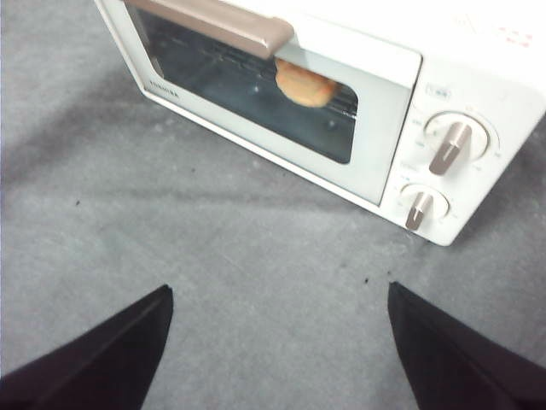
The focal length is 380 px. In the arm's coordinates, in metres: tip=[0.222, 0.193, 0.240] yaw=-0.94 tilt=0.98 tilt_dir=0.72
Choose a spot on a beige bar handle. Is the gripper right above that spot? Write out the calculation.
Beige bar handle: at (257, 34)
Where the gripper would land: (313, 400)
Gap right in the picture ≈ -0.017 m
Gap up in the picture ≈ 0.166 m
Picture right, in the arm's axes = (cos(yaw), sin(yaw)) = (cos(-0.94), sin(-0.94)) = (0.590, -0.808)
Picture up, in the arm's axes = (-sin(yaw), cos(yaw)) = (0.808, 0.590)
Move = gap right × picture right + gap up × picture up = -0.017 × (0.590, -0.808) + 0.166 × (0.808, 0.590) = (0.124, 0.112) m
Goal = tip + move = (0.222, 0.193) + (0.124, 0.112) = (0.346, 0.305) m
Distance to move = √(0.124² + 0.112²) = 0.167 m
Lined up (within 0.02 m)? 0.167 ≥ 0.02, so no
